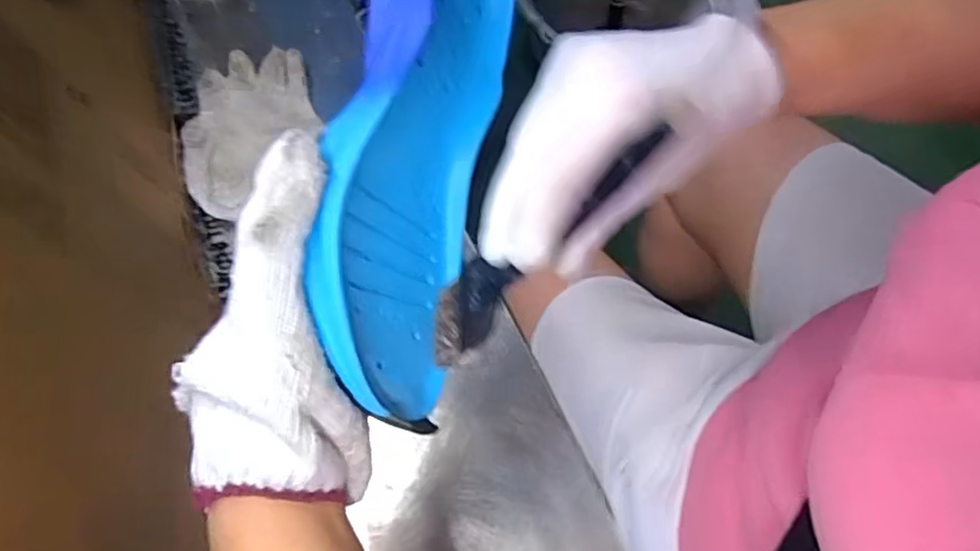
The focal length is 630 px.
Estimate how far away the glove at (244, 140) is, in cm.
58.1
